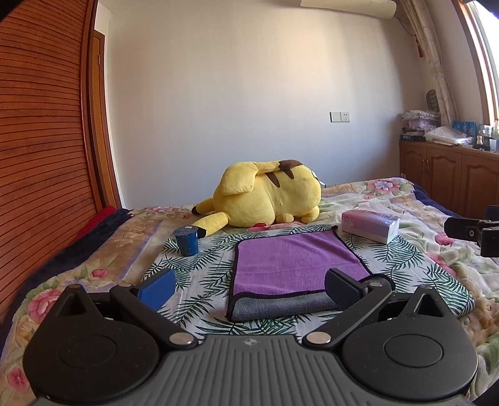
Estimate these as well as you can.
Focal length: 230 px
Measured end to end, the blue cup near 186,236 is approximately 7.8 centimeters.
The camera is separated from the blue cup near 186,236 by 56.1 centimeters.
Measured across, the blue cup near 186,236 comes to 5.3 centimeters.
Going straight from the blue cup near 186,236 to the yellow plush toy near 253,193 covers 28.4 centimeters.
In this photo, of the yellow plush toy near 253,193 and the purple towel near 279,272, the one closer to the camera is the purple towel.
The depth of the wooden wardrobe near 66,200 is 62.2 centimeters.
